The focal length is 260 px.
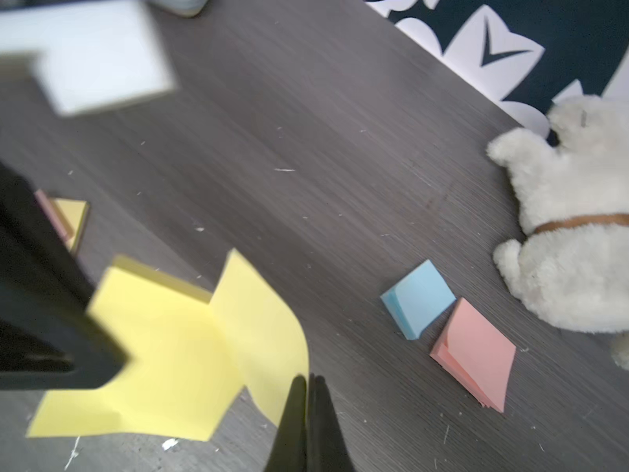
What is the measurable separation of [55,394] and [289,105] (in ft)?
1.099

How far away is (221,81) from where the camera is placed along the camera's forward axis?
1.116ft

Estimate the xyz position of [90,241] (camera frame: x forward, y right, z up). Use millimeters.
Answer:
(252, -215, -5)

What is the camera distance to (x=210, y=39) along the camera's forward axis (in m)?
0.359

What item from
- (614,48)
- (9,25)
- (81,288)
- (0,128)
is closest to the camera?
(9,25)

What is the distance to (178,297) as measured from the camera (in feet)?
0.362

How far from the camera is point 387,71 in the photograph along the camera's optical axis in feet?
1.333

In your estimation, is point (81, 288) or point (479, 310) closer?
point (81, 288)

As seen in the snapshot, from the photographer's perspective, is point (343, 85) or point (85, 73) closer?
point (85, 73)

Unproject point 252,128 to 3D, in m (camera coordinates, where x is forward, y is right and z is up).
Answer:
(0.326, -0.077, 0.123)

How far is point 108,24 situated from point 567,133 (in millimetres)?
407

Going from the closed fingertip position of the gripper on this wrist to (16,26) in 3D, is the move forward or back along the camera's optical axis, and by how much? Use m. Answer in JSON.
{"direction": "back", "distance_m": 0.034}

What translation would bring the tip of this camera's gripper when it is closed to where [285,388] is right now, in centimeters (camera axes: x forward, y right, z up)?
(0.1, -1.0, 0.0)

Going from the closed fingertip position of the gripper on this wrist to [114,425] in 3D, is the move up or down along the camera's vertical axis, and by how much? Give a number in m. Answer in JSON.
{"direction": "down", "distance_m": 0.033}

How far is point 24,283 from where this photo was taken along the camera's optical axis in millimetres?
82

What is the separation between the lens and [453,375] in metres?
0.270

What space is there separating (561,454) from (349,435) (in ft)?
0.755

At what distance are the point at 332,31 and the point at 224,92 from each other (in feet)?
0.671

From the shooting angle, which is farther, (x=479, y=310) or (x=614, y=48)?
(x=614, y=48)

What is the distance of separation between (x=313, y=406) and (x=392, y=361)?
222 millimetres

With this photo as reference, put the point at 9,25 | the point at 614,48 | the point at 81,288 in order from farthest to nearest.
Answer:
the point at 614,48
the point at 81,288
the point at 9,25

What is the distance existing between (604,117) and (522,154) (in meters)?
0.069

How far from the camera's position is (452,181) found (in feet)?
1.186

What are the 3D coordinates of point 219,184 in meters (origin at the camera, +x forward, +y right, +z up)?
(0.295, -0.106, 0.054)

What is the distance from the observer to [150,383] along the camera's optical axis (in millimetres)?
120

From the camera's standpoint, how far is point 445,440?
25.7 centimetres

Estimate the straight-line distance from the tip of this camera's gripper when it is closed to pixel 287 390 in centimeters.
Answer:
1.0
